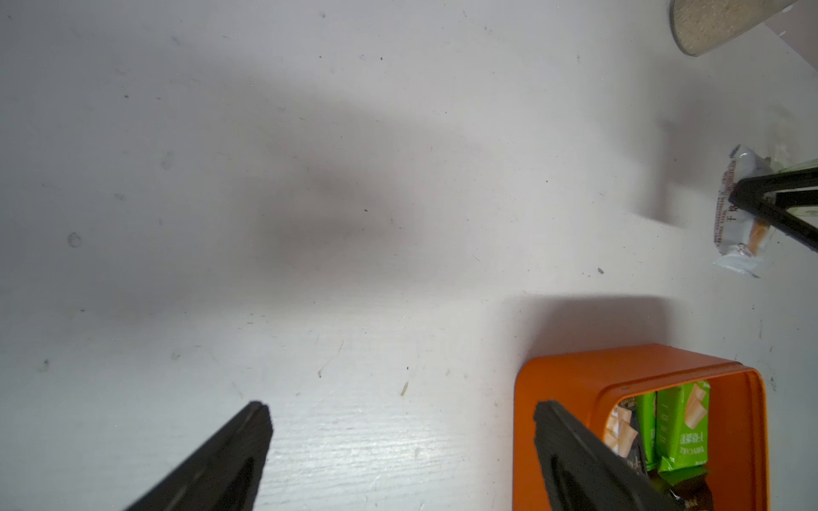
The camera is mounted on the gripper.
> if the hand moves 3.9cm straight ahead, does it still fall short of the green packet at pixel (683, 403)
Yep.
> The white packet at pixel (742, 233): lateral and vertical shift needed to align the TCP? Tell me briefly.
I'd say 23cm to the right and 1cm up.
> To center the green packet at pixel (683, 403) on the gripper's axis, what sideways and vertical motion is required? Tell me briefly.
Move the gripper 21cm to the right and 11cm down.
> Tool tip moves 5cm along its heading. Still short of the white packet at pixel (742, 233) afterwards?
Yep.
